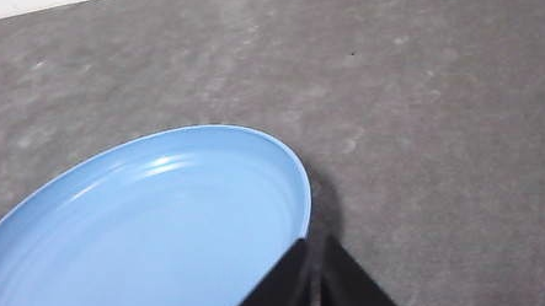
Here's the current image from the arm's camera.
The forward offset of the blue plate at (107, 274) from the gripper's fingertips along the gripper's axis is 151 millimeters.
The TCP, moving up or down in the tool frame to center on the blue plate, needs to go 116 millimeters down.
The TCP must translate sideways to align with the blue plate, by 113 millimeters left.
